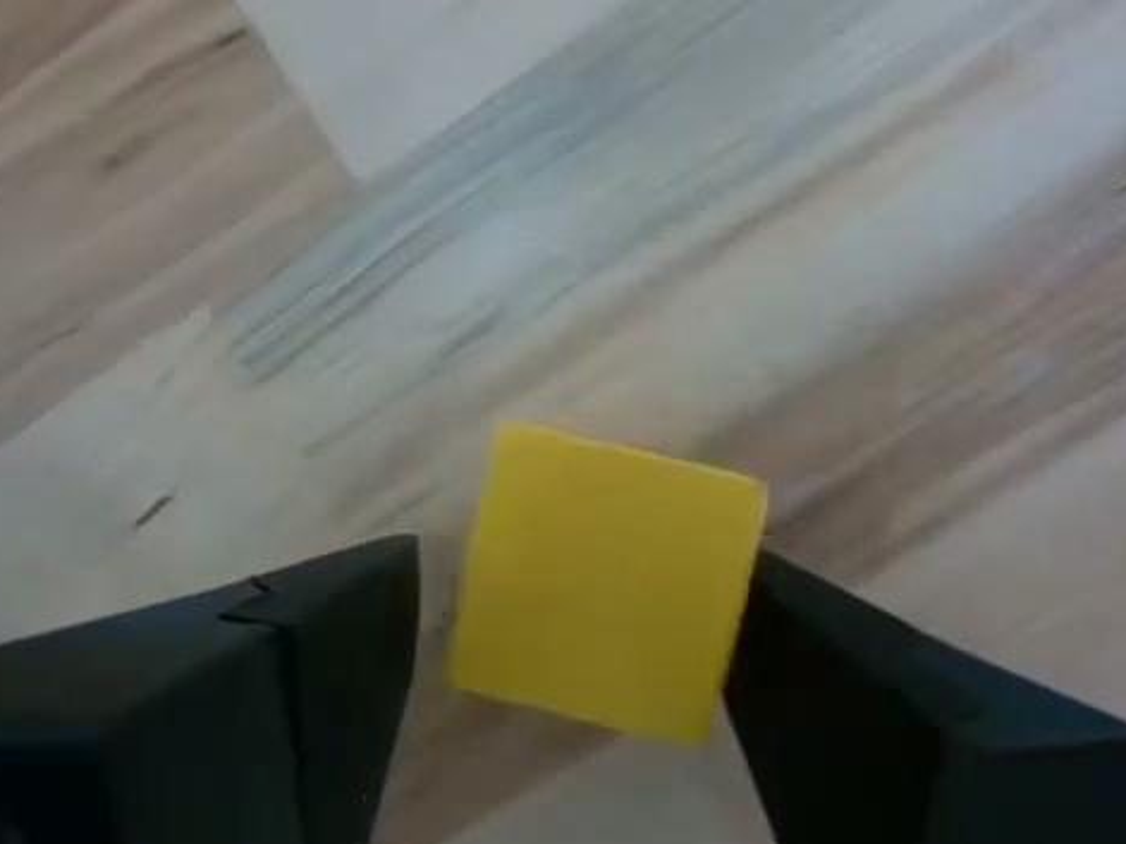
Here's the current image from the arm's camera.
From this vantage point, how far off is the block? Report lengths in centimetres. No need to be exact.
Around 9 cm.
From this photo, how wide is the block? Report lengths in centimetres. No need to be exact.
I'd estimate 3 cm.
